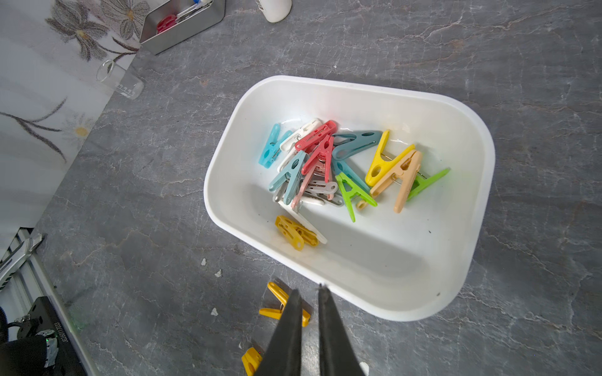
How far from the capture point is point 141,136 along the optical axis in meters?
0.420

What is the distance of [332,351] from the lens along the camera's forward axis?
0.063 meters

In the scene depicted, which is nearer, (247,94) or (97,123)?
(247,94)

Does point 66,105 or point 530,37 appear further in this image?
point 66,105

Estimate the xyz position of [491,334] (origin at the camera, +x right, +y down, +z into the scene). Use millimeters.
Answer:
(149, 115, 170)

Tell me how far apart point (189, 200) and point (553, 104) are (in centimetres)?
43.8

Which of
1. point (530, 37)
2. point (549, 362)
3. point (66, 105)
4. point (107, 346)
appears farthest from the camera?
point (66, 105)

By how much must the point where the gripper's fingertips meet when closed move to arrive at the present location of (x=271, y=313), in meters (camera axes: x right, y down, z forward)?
(-0.036, 0.080, 0.129)

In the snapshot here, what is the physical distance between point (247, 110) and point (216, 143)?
12.2cm

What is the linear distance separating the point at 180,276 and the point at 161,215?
4.11 inches

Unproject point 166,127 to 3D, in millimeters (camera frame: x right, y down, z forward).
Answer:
(-262, -96, 399)

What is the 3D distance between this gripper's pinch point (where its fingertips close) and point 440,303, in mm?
97

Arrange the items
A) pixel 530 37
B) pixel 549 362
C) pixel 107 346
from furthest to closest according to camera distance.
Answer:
pixel 107 346
pixel 530 37
pixel 549 362

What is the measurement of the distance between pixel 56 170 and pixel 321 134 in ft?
2.171

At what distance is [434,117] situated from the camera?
180 mm

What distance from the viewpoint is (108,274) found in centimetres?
35.0

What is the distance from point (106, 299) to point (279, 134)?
0.370 m

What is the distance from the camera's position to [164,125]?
402mm

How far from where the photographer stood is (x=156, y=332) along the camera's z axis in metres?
0.285

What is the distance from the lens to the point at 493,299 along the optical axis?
0.175 metres

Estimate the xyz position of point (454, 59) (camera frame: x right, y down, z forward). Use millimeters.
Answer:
(169, -129, 239)

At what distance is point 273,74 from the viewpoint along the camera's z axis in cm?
33.4

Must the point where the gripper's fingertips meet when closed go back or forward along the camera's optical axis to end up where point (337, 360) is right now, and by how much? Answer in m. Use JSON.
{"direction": "back", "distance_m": 0.035}

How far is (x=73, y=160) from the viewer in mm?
524

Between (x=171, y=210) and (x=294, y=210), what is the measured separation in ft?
0.719

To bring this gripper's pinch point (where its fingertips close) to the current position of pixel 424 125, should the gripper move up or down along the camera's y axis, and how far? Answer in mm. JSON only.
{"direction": "up", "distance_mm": 98}

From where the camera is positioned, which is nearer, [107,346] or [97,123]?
[107,346]
